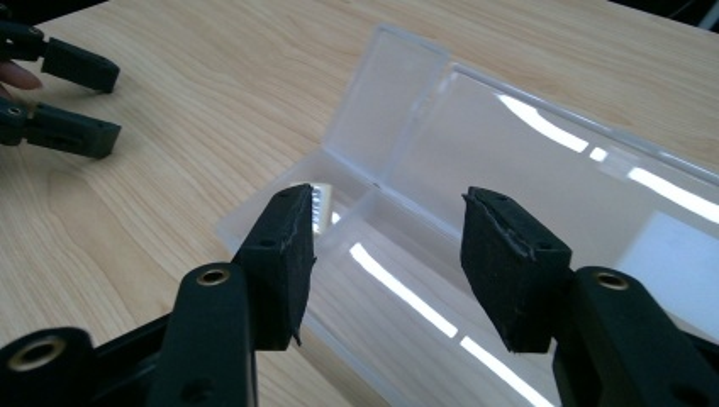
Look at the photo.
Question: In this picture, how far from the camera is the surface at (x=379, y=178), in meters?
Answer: 0.196

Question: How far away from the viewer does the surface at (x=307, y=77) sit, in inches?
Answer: 11.1

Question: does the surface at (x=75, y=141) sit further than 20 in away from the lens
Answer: no

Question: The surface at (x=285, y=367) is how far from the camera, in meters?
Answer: 0.154

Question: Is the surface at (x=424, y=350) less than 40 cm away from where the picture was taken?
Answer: yes

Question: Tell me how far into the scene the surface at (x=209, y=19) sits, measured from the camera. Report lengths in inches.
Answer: 13.3

